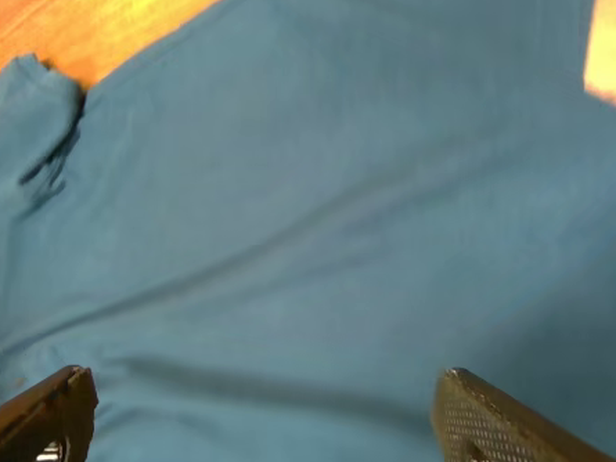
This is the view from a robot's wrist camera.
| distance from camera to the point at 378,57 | 30.4 centimeters |
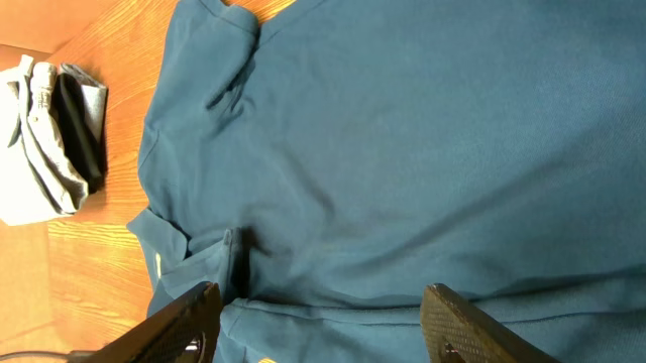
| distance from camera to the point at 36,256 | 79.9 centimeters |
